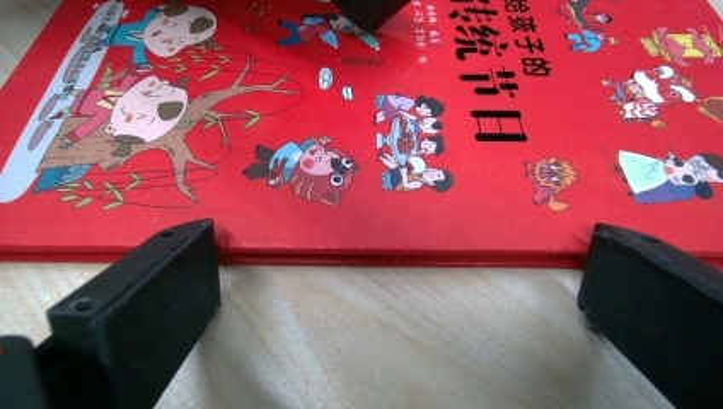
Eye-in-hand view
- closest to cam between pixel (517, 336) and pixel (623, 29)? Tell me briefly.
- The nearer one is pixel (517, 336).
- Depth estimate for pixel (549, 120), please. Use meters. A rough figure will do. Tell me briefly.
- Somewhere near 0.11 metres.
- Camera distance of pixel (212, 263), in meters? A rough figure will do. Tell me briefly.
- About 0.08 metres.
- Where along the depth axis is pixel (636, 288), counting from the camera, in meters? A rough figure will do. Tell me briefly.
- Approximately 0.07 metres.
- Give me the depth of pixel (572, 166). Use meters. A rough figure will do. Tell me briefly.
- Approximately 0.10 metres.
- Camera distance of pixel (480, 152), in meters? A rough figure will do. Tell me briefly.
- Looks like 0.10 metres.
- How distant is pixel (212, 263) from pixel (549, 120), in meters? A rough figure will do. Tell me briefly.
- Roughly 0.10 metres.
